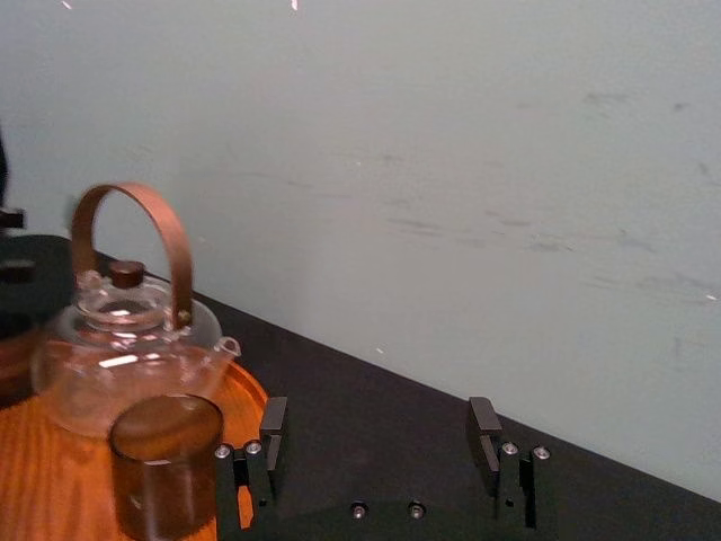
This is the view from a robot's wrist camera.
Query: Say which is nearer to the lens: the tray seen at (45, 490) or the spot at (651, 269).
Result: the tray seen at (45, 490)
Query: Say which is more distant from the camera: the spot at (178, 479) or the spot at (473, 482).
Result: the spot at (473, 482)
Query: What's the distance from my viewpoint to the spot at (586, 424)?
Result: 39.8 cm
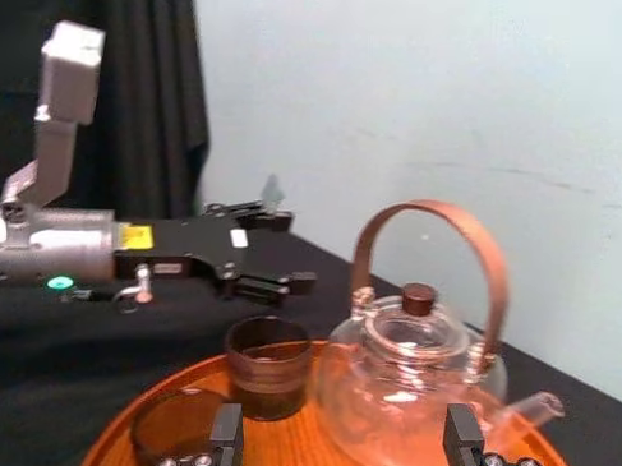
Query: Say which is nearer to the lens: the spot at (356, 70) or the yellow sticker seen at (139, 239).
Result: the yellow sticker seen at (139, 239)
Query: Say which is more distant from the camera: the spot at (17, 58) or the spot at (431, 312).
Result: the spot at (17, 58)
Query: What's the distance from my viewpoint to the spot at (82, 370)?
Result: 46.4 cm
